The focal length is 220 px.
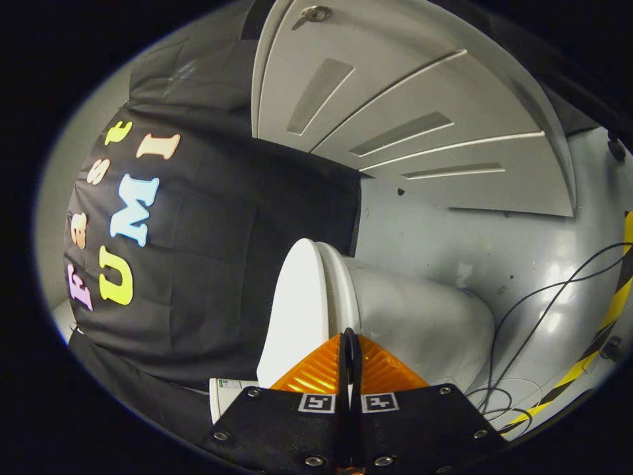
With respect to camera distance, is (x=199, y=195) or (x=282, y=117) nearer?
(x=282, y=117)

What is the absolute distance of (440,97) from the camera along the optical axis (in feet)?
0.41

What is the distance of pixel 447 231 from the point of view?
1.677 ft

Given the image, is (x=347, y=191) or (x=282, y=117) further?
(x=347, y=191)

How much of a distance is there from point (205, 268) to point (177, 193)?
0.44 m

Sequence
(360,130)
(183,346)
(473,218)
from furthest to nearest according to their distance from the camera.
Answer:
1. (183,346)
2. (473,218)
3. (360,130)

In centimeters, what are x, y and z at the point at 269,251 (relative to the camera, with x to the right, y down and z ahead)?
(-23.1, 7.7, 103.5)

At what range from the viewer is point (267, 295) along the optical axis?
3.323 ft

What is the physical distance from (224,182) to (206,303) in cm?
66.9

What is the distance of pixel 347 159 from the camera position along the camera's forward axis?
399 millimetres

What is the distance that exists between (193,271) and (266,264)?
0.37 metres

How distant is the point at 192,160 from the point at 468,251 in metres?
1.23

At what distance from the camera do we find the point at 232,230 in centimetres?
98.3

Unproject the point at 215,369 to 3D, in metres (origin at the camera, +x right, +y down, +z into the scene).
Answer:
(-0.592, 0.805, 0.877)

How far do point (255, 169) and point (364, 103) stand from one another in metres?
0.93

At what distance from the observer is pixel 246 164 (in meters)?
1.00

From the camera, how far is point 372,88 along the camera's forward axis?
15.4cm

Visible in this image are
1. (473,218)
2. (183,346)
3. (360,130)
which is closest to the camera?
(360,130)

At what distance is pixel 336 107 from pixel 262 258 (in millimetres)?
904

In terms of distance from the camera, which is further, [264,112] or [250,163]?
[250,163]

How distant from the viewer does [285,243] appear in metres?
1.06

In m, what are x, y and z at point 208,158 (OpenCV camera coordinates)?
(-0.563, -0.461, 0.939)

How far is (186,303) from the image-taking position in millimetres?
881
